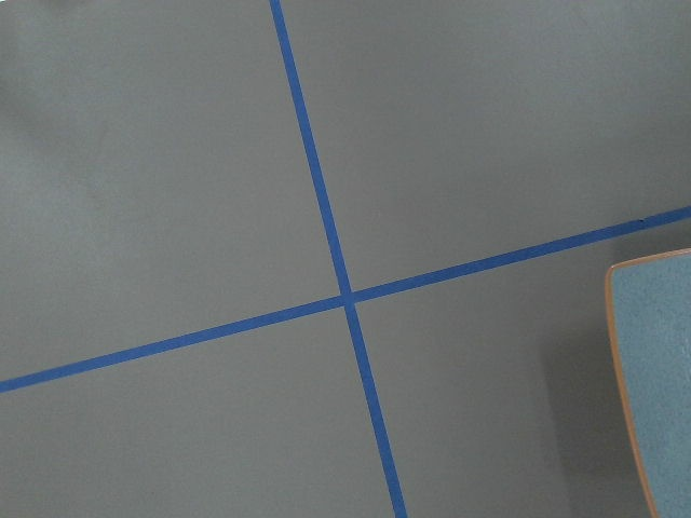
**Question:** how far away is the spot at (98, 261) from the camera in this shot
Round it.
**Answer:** 48 cm

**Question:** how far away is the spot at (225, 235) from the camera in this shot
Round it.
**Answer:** 47 cm

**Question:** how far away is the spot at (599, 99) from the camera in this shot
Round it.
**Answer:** 46 cm

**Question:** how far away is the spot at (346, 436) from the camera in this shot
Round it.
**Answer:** 44 cm

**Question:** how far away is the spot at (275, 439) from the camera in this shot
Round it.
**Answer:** 44 cm

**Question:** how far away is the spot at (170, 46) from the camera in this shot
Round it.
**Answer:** 51 cm

